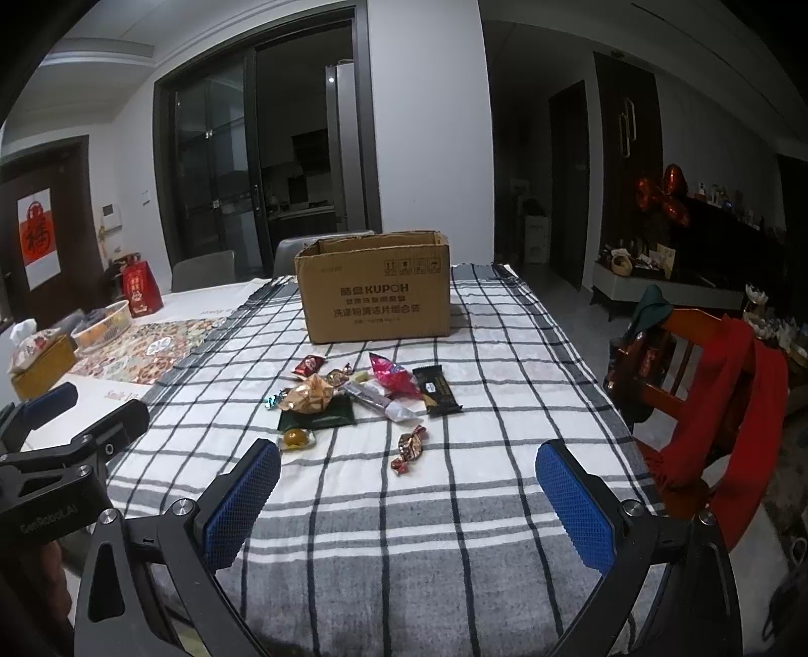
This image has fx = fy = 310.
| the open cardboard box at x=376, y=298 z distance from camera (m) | 0.47 |
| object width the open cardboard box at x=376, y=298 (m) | 0.23 |
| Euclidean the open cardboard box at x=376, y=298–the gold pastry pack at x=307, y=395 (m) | 0.20 |
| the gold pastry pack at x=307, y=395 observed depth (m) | 0.33 |
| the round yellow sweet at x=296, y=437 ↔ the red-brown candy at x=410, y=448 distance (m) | 0.13 |
